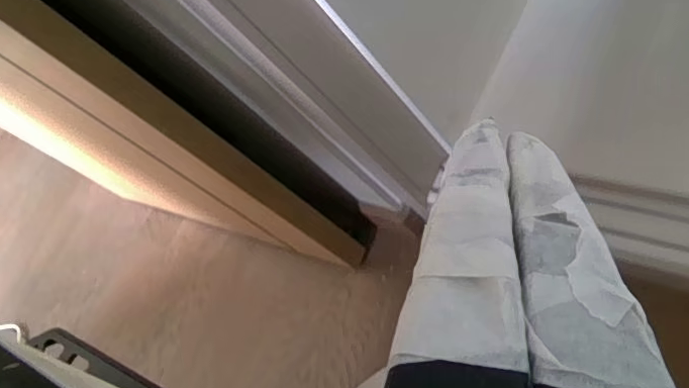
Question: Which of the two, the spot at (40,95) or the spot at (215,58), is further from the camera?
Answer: The spot at (40,95).

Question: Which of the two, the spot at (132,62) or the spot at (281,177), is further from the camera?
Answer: The spot at (281,177).

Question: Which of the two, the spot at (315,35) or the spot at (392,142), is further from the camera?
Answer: The spot at (392,142).

